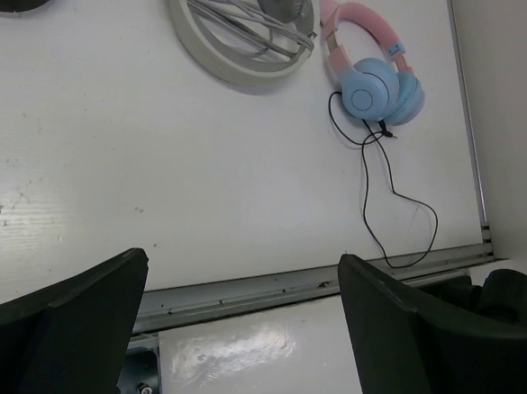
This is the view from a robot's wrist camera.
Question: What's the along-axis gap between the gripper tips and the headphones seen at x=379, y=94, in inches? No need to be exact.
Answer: 15 inches in the pointing direction.

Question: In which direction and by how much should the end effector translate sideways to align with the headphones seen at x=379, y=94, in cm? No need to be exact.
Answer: I'd say 18 centimetres right.

